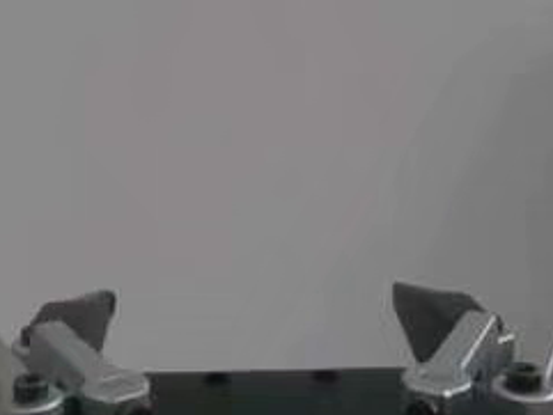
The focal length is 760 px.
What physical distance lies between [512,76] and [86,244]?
1.114ft

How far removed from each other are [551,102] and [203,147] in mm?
271

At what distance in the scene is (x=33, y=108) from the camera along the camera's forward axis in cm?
50.4

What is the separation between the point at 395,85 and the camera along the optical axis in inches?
21.96

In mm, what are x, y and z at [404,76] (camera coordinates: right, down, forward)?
(94, -97, 559)

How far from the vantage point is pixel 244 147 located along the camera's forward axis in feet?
1.751

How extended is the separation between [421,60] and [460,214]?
0.117 meters

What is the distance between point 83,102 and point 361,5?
0.214 metres

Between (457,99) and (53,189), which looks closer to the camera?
(53,189)

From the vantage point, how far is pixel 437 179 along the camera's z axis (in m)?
0.564

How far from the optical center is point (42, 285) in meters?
0.506

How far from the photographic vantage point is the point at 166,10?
1.712 ft

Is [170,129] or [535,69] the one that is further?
[535,69]

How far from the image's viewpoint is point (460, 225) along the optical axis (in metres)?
0.568

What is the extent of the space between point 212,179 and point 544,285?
0.262 meters

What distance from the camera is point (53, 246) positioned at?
1.664 feet

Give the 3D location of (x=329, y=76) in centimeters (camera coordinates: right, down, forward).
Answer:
(3.8, -9.6, 54.7)

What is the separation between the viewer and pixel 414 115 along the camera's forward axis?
1.840ft

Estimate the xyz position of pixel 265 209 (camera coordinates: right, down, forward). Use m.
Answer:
(-0.009, 0.001, 0.537)

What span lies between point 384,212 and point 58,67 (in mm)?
253
